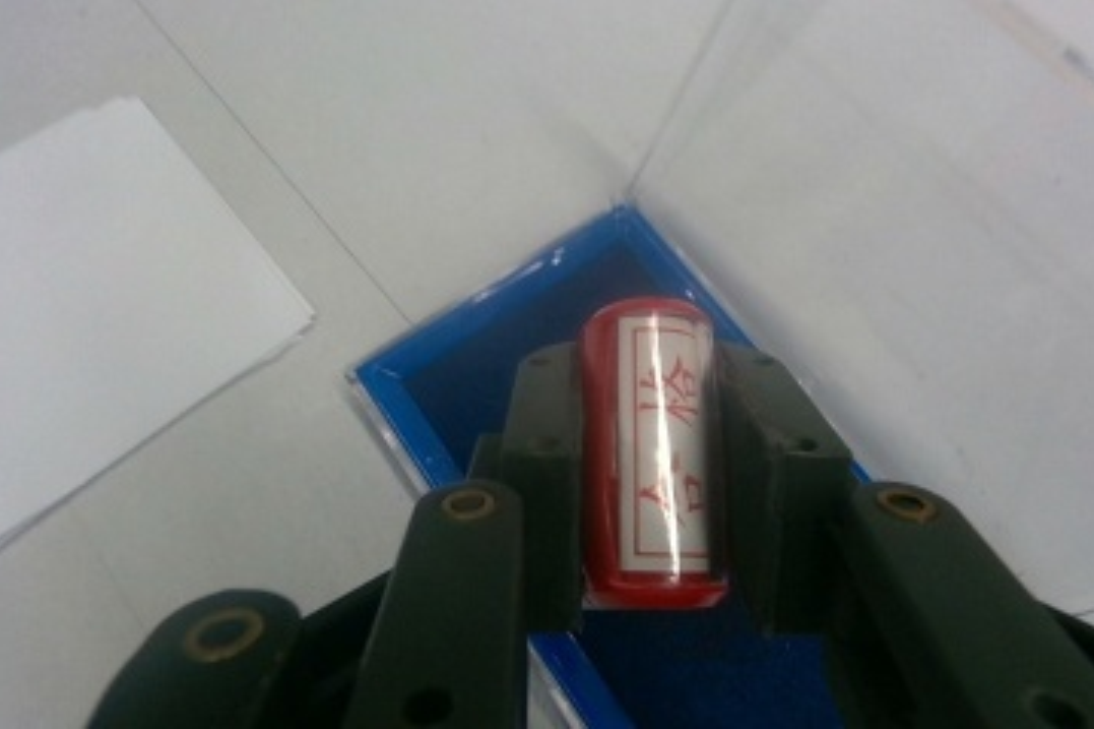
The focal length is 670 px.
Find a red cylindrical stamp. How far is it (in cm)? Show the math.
Location: (653, 523)
Edge pixels: (647, 299), (656, 607)
Size in the image = sqrt((656 - 647)^2 + (607 - 299)^2) = 308 px
Physical size: about 4.2 cm
Distance from the camera = focal length * physical size / size in the image = 670 * 4.2 / 308 = 9.1 cm
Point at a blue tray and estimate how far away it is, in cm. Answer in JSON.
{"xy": [656, 669], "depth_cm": 13.7}
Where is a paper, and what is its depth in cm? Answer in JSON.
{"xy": [120, 297], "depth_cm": 17.8}
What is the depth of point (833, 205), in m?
0.196
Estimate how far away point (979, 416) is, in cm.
17.4
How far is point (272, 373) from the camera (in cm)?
17.3
